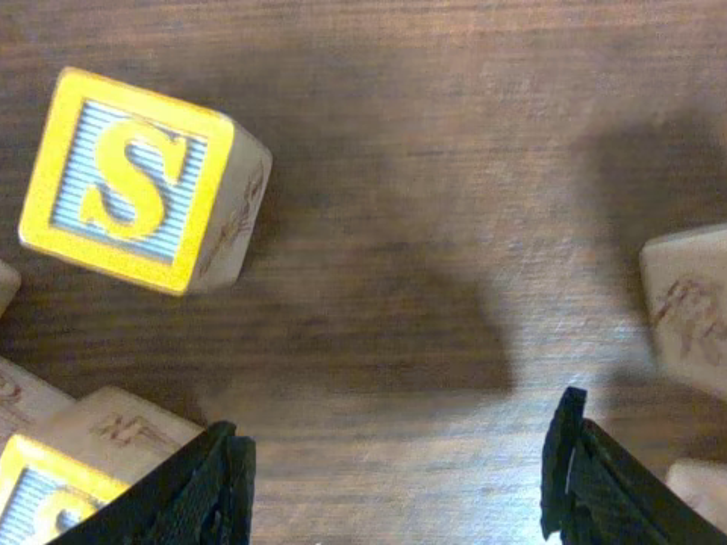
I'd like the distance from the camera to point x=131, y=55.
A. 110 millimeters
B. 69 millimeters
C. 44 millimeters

A. 110 millimeters

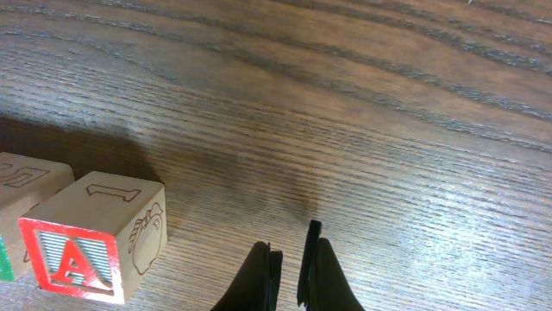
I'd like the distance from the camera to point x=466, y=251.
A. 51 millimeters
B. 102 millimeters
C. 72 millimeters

B. 102 millimeters

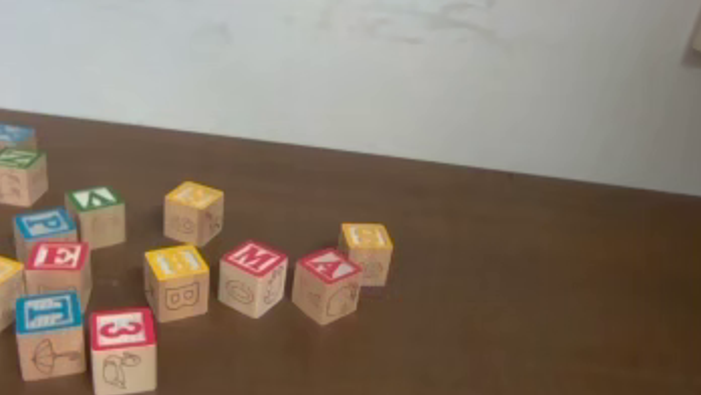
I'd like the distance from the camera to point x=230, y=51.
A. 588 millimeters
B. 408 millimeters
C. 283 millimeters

A. 588 millimeters

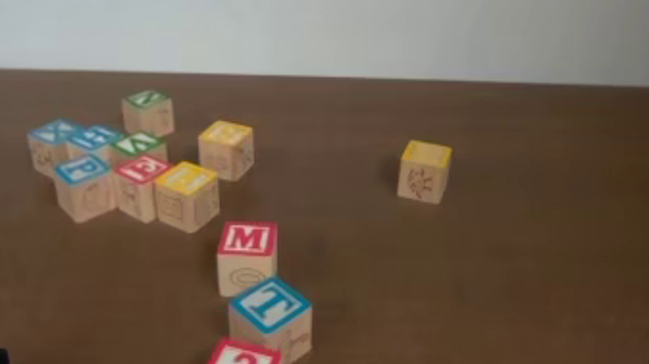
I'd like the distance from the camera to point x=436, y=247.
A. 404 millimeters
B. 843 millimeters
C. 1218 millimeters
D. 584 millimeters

A. 404 millimeters

